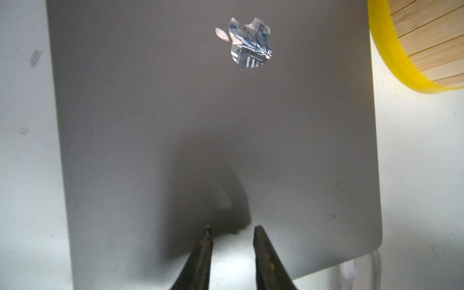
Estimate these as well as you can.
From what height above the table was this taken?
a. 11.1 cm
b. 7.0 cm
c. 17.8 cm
a

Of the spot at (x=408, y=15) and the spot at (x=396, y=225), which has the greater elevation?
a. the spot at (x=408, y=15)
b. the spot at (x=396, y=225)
a

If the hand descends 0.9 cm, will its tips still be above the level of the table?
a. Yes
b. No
a

